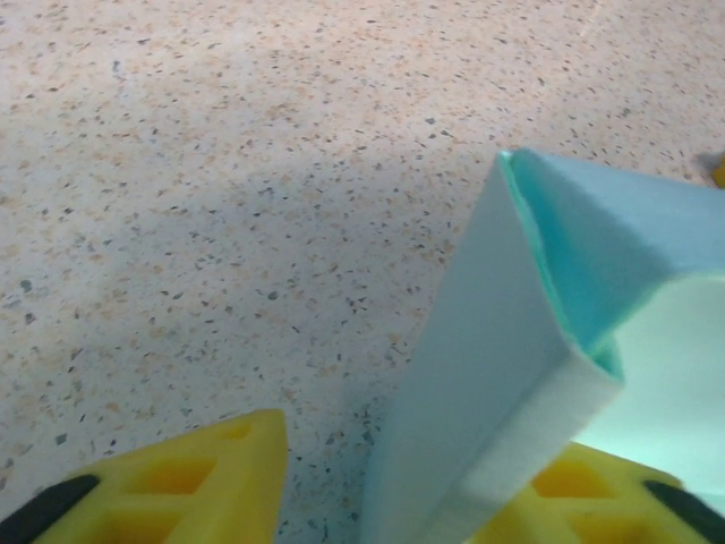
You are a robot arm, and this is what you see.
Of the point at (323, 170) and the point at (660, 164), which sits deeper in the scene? point at (660, 164)
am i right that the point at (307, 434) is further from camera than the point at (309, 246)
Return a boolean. false
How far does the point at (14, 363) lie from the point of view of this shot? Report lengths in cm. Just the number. 13.3
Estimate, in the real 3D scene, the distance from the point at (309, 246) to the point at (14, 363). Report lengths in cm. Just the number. 10.0
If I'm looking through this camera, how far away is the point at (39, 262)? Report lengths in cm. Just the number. 14.7
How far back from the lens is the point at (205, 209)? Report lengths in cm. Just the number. 16.5
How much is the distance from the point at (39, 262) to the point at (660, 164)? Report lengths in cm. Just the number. 26.9
